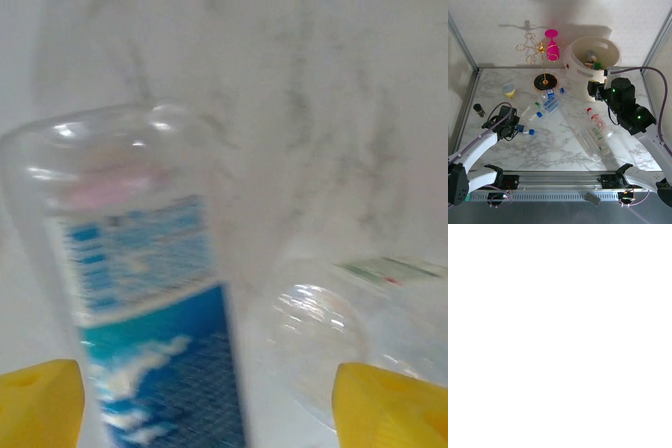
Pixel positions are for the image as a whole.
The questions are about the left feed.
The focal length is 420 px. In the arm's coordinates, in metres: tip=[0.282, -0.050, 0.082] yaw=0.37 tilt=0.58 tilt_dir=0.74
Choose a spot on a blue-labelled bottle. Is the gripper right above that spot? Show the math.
Blue-labelled bottle: at (147, 351)
Spot straight below the gripper: (166, 339)
Offset right in the image ≈ -0.005 m
Offset up in the image ≈ -0.002 m
Image right, in the arm's axes = (cos(yaw), sin(yaw)) = (cos(0.37), sin(0.37)) = (0.932, 0.362)
Image up, in the arm's axes = (-sin(yaw), cos(yaw)) = (-0.362, 0.932)
Move = offset right * image right + offset up * image up = -0.005 * (0.932, 0.362) + (-0.002) * (-0.362, 0.932) = (-0.004, -0.004) m
Target = tip + move = (0.282, -0.050) + (-0.004, -0.004) = (0.278, -0.054) m
Length of the move = sqrt((-0.004)^2 + (-0.004)^2) = 0.006 m
Lined up (within 0.02 m)? 0.006 < 0.02, so yes
